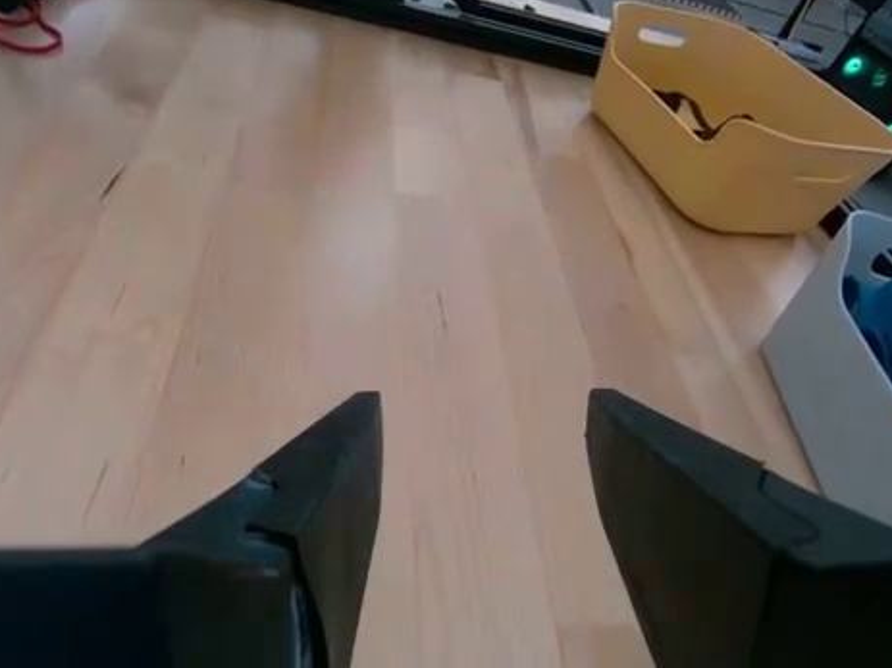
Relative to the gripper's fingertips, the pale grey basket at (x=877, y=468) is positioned 0.173 m right, 0.086 m down and 0.117 m forward.
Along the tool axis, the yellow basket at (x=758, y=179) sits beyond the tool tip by 0.298 m.
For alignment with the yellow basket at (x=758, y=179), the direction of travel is right.
